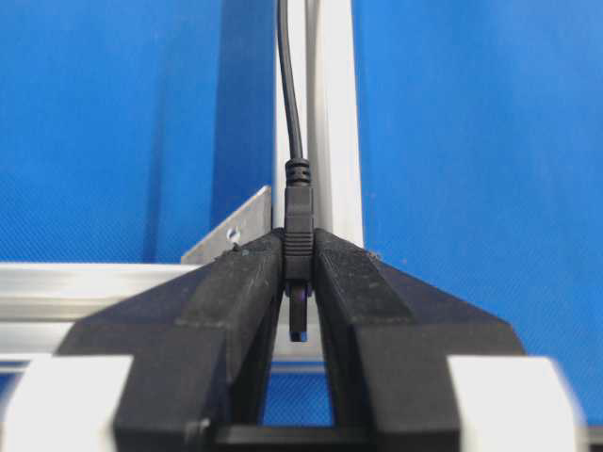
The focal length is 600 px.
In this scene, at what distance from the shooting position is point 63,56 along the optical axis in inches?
9.88

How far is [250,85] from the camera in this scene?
9.99 inches

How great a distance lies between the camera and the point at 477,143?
25.4 centimetres

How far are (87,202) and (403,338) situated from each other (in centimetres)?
18.1

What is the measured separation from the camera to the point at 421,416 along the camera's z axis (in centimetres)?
6.1

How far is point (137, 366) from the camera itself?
6.7 centimetres

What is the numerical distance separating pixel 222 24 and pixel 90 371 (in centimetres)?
22.5

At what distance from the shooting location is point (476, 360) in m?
0.067

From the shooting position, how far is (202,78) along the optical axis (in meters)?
0.253

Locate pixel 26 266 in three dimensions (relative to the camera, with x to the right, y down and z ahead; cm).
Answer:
(-8.3, 1.4, 18.8)

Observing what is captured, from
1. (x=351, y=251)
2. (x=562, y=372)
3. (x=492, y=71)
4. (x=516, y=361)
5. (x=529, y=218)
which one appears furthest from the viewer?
(x=492, y=71)

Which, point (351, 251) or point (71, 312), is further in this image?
point (71, 312)

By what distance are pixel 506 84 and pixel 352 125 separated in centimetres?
9.1

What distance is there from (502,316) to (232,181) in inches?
4.52

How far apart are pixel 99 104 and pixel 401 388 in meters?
0.211

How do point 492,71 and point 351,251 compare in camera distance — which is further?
point 492,71

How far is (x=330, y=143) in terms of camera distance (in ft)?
0.712

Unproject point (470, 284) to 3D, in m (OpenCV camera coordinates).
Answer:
(0.068, 0.024, 0.228)

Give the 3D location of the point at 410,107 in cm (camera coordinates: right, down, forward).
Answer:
(5.1, -4.9, 25.8)

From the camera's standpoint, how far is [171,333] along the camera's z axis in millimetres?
72

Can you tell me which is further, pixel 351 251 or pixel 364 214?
pixel 364 214

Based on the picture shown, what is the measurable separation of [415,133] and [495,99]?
0.043 m

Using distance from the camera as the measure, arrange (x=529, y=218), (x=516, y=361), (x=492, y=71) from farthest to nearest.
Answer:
(x=492, y=71) → (x=529, y=218) → (x=516, y=361)
